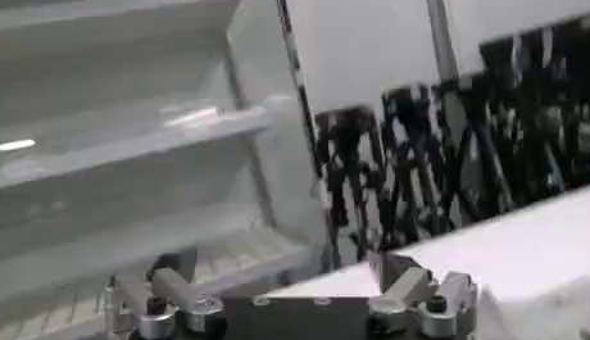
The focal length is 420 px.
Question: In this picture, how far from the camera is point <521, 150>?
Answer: 160.3 cm

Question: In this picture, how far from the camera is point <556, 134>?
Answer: 157.6 cm

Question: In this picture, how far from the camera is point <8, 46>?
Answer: 101.6 cm

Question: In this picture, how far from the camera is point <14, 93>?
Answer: 118.4 cm

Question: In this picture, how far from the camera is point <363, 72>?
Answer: 183.8 cm

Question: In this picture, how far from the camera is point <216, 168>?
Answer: 139.9 cm

